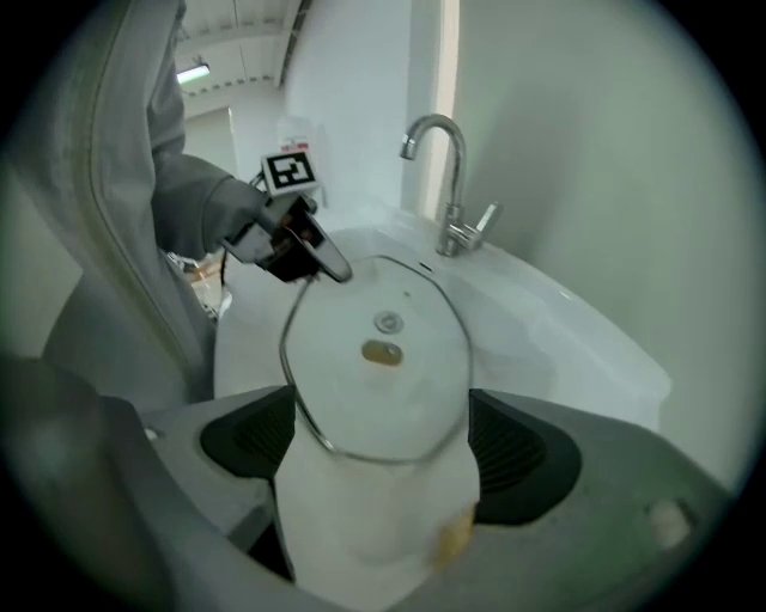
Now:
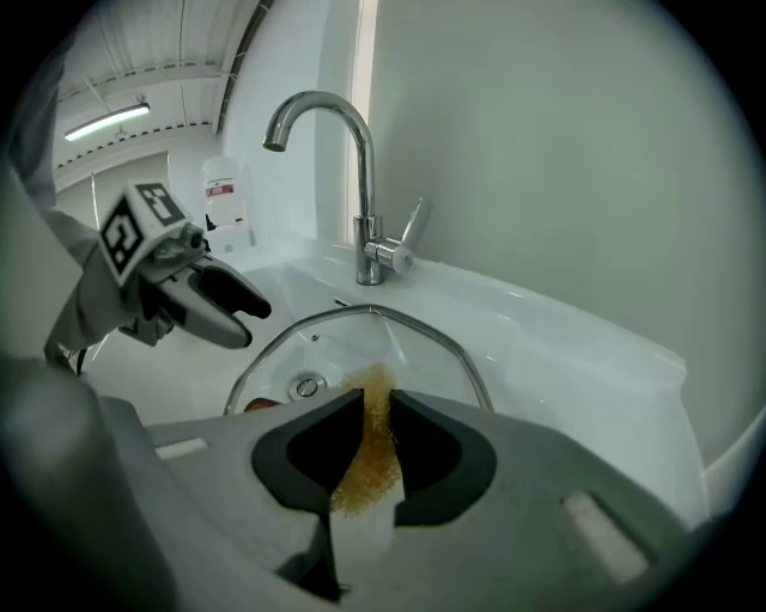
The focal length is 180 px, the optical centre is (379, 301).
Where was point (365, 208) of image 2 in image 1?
[453, 199]
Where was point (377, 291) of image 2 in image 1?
[451, 261]
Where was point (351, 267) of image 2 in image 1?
[432, 239]
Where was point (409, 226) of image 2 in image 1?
[485, 220]
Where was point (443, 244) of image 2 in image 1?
[507, 231]
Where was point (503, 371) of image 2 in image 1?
[526, 329]
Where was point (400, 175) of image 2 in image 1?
[479, 163]
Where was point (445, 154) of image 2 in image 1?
[521, 155]
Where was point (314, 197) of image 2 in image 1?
[401, 173]
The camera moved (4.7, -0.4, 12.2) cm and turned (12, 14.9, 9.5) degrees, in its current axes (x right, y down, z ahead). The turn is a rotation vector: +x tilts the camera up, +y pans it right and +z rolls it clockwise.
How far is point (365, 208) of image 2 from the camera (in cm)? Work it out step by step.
Match in image 1: (453, 199)
Lens distortion: too large to triangulate
Depth ≈ 24.5 cm
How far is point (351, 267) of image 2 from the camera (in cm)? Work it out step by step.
Match in image 1: (432, 239)
Lens distortion: small
With the camera's turn undone = (432, 239) rotated by (-12, -14.9, -9.5) degrees = (375, 277)
Shift in x = 375 - 351 = 24 px
Pixels from centre = 375 - 379 = -4 px
Depth = (focal length * move right - pixels from centre * move ahead) / shift = (180 * 4.7 - (-4) * 12.2) / 24 = (846 - (-48.8)) / 24 = 894.8 / 24 = 37.3 cm
